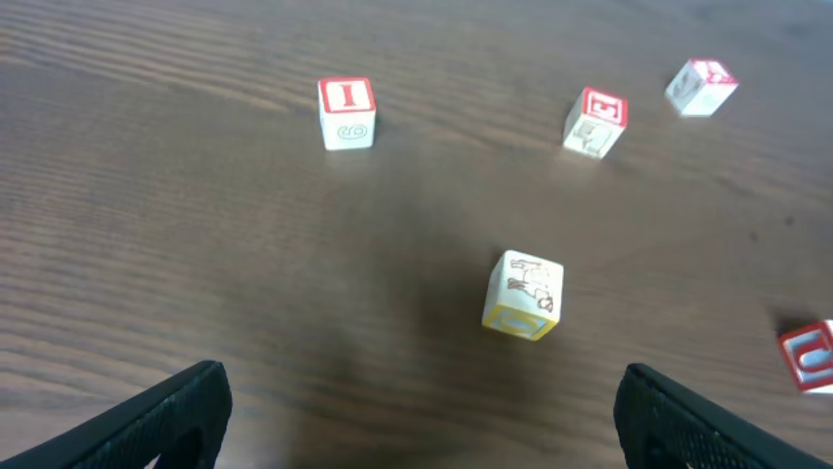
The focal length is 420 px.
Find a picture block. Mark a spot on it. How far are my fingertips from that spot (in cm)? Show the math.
Where the fingertips would meet: at (415, 384), depth: about 9.5 cm
Picture block: at (805, 344), depth: about 22.5 cm
Ahead = object depth - fingertip depth = 22.5 - 9.5 = 13.0 cm
Right of the fingertips: about 20.8 cm
Down from the fingertips: about 2.5 cm
Distance = sqrt(ahead^2 + right^2 + down^2) = sqrt(13.0^2 + 20.8^2 + 2.5^2) = 24.7 cm
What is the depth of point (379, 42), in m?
0.324
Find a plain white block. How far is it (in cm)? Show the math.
Position in the image: (704, 84)
Edges: (679, 70), (719, 104)
Span in pixels = sqrt((719 - 679)^2 + (104 - 70)^2) = 52 px
Real span: about 4.0 cm
Depth = focal length * real span / span in pixels = 420 * 4.0 / 52 = 32.3 cm
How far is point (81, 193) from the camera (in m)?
0.220
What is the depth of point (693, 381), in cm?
21.9
